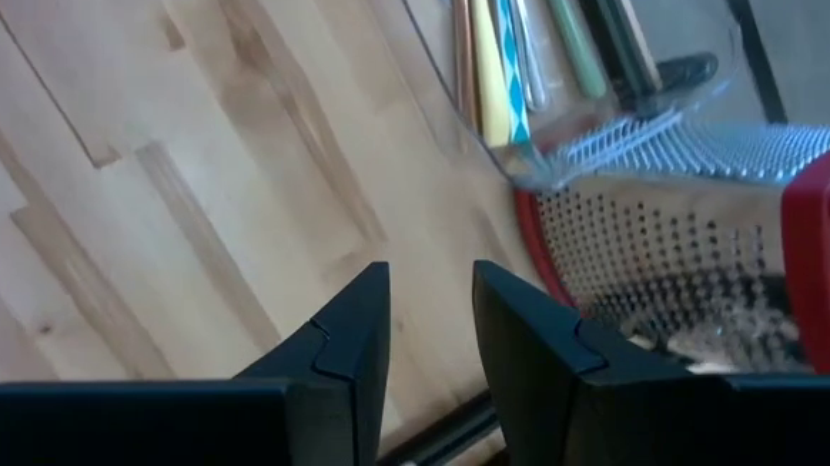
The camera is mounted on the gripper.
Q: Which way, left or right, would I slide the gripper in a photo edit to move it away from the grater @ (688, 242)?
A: left
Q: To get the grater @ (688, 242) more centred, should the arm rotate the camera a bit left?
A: no
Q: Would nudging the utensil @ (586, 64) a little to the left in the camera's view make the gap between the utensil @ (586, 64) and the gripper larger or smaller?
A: smaller
